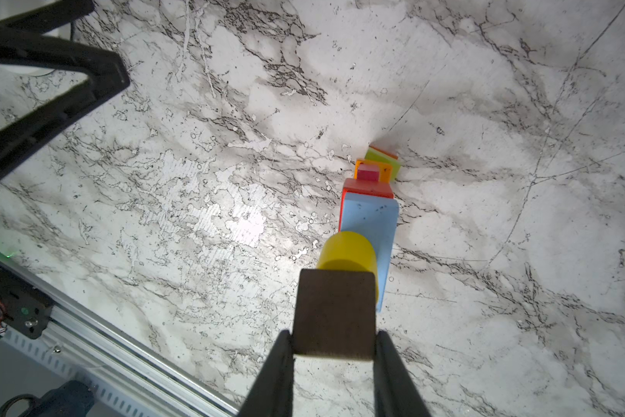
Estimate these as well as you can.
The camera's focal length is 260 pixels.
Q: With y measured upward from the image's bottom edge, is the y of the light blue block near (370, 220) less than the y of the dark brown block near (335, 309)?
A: no
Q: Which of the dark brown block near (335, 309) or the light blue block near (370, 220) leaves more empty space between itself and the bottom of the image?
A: the light blue block
